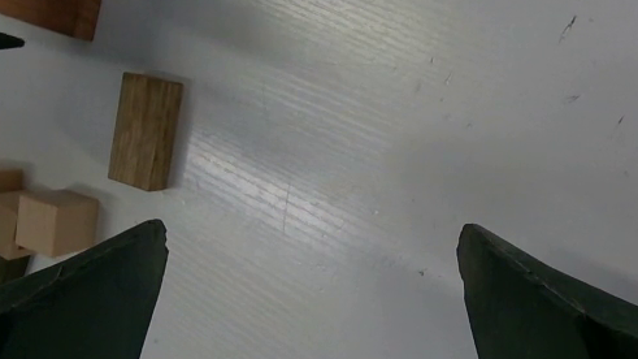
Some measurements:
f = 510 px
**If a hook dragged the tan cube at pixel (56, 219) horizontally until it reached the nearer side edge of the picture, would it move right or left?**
Left

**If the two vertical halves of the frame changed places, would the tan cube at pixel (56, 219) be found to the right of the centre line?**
Yes

